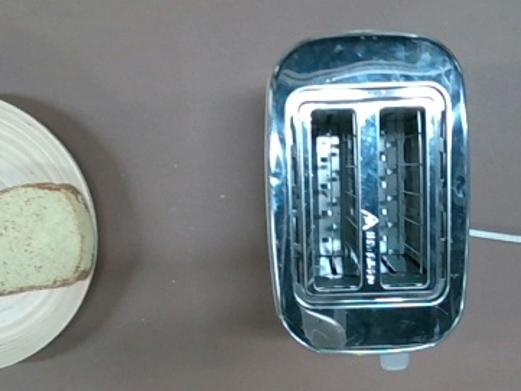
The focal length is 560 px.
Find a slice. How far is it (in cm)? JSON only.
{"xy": [32, 233], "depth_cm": 58.9}
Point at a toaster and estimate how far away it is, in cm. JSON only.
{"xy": [365, 133], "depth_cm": 43.1}
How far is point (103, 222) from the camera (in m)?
0.623
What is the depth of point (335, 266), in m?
0.505
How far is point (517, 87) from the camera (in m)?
0.593
